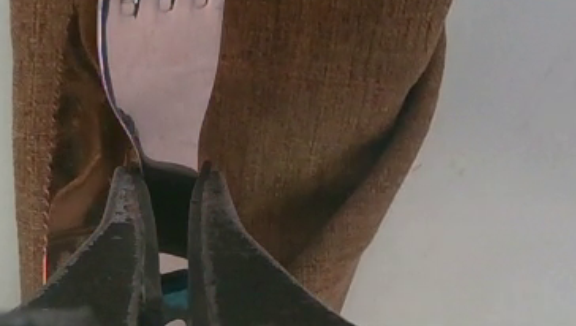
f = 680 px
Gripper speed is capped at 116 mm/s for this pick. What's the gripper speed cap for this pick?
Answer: The gripper speed cap is 116 mm/s.
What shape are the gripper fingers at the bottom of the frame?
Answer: They're wedge-shaped, tapering toward the tips.
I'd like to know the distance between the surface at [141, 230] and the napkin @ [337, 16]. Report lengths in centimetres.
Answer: They're about 7 cm apart.
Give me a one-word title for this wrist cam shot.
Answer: Utensil
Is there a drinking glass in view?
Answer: No, there's no drinking glass in view.
